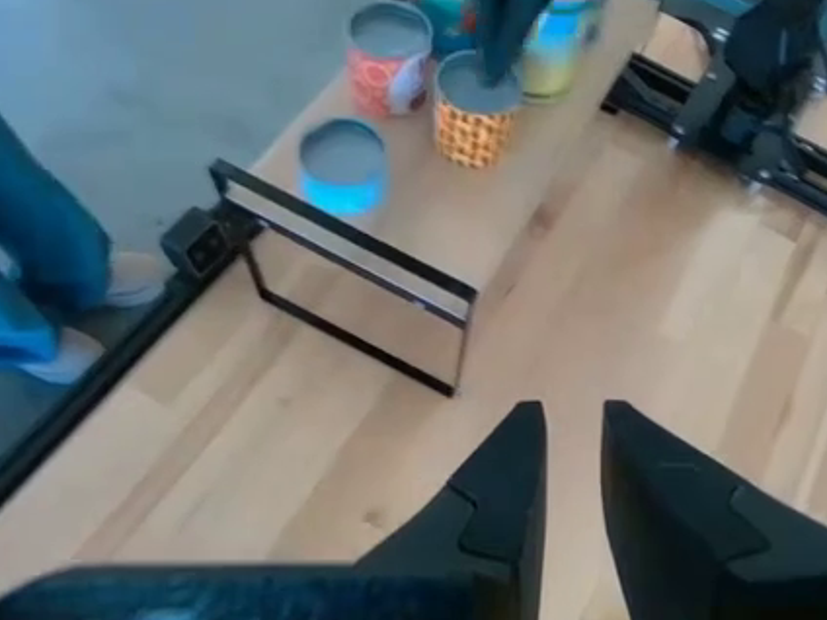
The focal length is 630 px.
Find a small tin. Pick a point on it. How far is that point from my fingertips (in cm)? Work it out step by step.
Where the fingertips would meet: at (570, 434), depth ≈ 10.9 cm
Small tin: at (344, 164), depth ≈ 44.0 cm
Ahead = object depth - fingertip depth = 44.0 - 10.9 = 33.1 cm
Right of the fingertips ≈ -12.5 cm
Down from the fingertips ≈ -13.2 cm
Straight-line distance = √(ahead² + right² + down²) = √(33.1² + (-12.5)² + (-13.2)²) = 37.8 cm
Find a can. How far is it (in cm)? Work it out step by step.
Location: (387, 28)
Opposite edges: (348, 59), (426, 59)
Span in pixels = 426 - 348 = 78 px
Actual span ≈ 5.8 cm
Distance = focal length · actual span / span in pixels = 630 · 5.8 / 78 = 46.8 cm
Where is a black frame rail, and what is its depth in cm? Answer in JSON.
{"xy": [227, 176], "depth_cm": 42.1}
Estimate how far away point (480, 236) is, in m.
0.465
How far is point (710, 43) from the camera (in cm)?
80.0
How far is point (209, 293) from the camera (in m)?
0.576
